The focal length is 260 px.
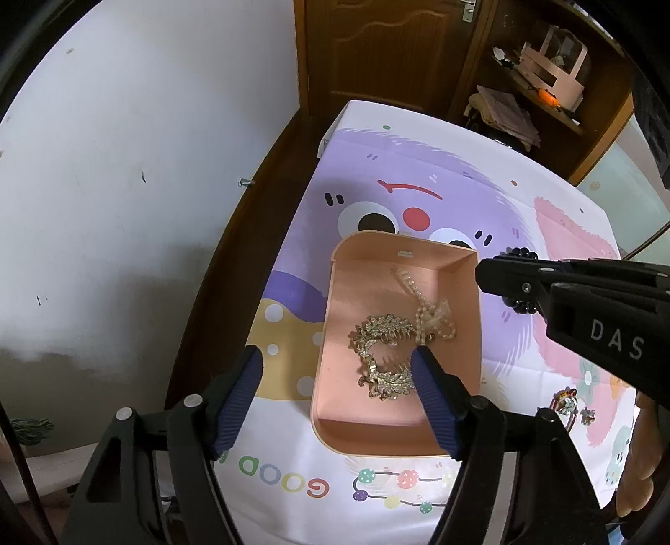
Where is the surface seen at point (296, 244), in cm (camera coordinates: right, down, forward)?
(-3.7, -4.1, 25.8)

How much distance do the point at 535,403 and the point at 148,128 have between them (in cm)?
84.6

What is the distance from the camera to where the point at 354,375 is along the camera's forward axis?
0.687 feet

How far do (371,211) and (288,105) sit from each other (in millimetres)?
1225

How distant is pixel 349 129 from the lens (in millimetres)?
337

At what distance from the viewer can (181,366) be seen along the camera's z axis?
2.493 feet

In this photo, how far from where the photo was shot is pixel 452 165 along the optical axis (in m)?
0.318

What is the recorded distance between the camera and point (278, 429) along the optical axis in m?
0.190

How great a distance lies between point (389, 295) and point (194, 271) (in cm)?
77.0

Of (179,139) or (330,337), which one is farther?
(179,139)

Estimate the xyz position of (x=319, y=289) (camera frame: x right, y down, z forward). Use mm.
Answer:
(-13, 5, 240)

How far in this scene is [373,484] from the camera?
172 millimetres

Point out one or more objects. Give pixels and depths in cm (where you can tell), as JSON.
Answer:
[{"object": "gold leaf hair comb", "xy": [388, 326], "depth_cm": 21.9}, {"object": "pearl necklace", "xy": [427, 306]}, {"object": "pink box", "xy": [473, 336], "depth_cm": 18.8}]

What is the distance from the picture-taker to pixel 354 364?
0.213 meters

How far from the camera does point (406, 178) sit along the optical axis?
30.0 centimetres

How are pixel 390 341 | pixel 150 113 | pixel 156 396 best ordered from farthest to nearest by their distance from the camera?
pixel 156 396 → pixel 150 113 → pixel 390 341

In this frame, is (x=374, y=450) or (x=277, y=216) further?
(x=277, y=216)

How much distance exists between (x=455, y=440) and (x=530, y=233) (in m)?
0.346
